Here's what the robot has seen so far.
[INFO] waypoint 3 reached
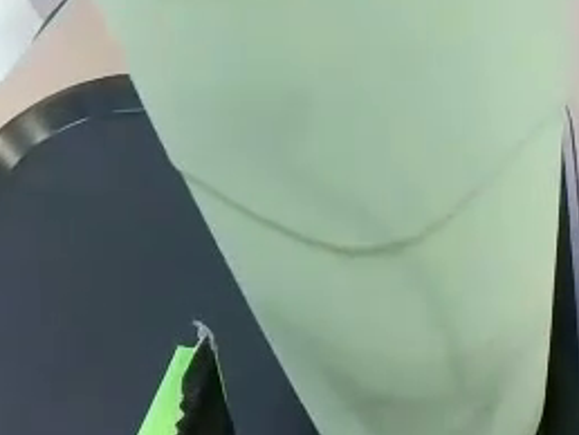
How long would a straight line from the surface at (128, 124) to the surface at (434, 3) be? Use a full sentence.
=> As the crow flies, the surface at (128, 124) to the surface at (434, 3) is 293 mm.
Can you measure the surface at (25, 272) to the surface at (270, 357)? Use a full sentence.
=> The 3D distance between the surface at (25, 272) and the surface at (270, 357) comes to 117 mm.
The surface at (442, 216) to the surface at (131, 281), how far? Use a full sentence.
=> The surface at (442, 216) and the surface at (131, 281) are 193 mm apart.
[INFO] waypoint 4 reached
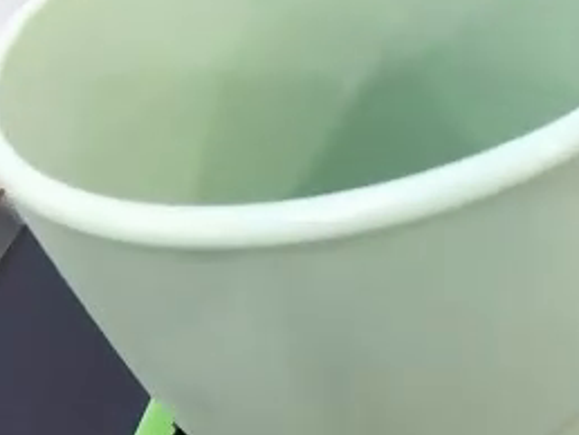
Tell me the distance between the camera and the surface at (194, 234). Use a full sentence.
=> The camera depth at the surface at (194, 234) is 60 mm.
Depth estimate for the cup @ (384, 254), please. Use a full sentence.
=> The camera sees the cup @ (384, 254) at a depth of 58 mm.
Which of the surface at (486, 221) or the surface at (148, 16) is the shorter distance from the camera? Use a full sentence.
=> Of the surface at (486, 221) and the surface at (148, 16), the camera is closer to the surface at (486, 221).
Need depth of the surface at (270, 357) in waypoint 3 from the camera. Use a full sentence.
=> The camera sees the surface at (270, 357) in waypoint 3 at a depth of 260 mm.
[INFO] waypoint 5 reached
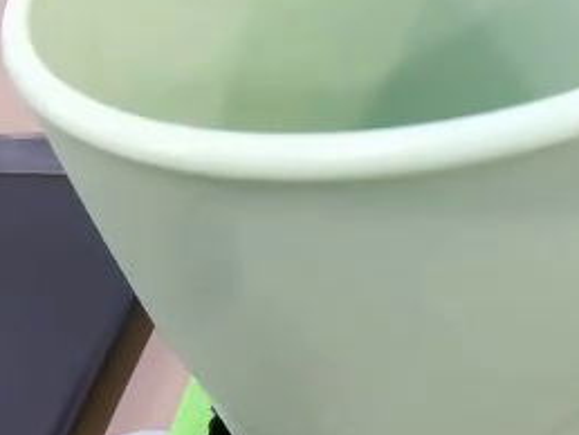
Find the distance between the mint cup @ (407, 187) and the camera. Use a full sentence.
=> From the viewpoint of this photo, the mint cup @ (407, 187) is 54 mm away.
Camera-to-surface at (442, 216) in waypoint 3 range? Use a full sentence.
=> The range from the camera to the surface at (442, 216) in waypoint 3 is 129 mm.
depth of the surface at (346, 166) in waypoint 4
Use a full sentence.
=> The camera depth at the surface at (346, 166) in waypoint 4 is 152 mm.
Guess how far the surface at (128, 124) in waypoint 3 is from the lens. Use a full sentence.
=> The camera is separated from the surface at (128, 124) in waypoint 3 by 378 mm.
